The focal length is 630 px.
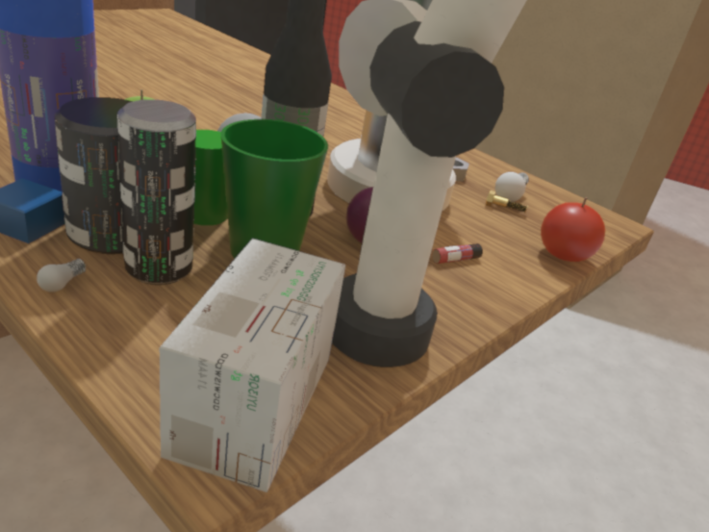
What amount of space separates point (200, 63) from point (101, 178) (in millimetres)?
586

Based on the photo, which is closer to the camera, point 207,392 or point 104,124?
point 207,392

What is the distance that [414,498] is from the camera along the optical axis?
1.17 metres

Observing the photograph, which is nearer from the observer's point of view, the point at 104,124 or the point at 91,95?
the point at 104,124

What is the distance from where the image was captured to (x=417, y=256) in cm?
42.2

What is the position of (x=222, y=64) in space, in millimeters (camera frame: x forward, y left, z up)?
(1013, 212, 323)

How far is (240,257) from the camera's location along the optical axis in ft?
1.29

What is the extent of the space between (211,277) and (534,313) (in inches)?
10.99

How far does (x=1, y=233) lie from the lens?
517 mm

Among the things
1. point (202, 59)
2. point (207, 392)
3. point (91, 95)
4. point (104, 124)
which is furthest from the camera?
point (202, 59)

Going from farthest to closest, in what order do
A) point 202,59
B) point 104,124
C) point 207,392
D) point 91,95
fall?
point 202,59 > point 91,95 > point 104,124 > point 207,392

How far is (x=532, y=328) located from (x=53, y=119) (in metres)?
0.45

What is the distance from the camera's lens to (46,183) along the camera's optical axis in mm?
552

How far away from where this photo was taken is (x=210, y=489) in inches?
13.60

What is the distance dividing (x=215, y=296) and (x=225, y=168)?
0.17 m

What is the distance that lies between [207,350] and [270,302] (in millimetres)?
55

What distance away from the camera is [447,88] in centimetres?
34.9

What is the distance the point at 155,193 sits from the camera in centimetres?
44.7

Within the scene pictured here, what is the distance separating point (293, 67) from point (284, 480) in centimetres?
34.2

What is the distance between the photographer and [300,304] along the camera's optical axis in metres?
0.36

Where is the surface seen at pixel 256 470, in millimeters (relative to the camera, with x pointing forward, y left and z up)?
(342, 54, -112)

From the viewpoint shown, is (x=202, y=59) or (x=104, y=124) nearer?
(x=104, y=124)

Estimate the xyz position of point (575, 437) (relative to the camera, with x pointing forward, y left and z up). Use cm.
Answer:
(137.8, -48.8, -37.8)
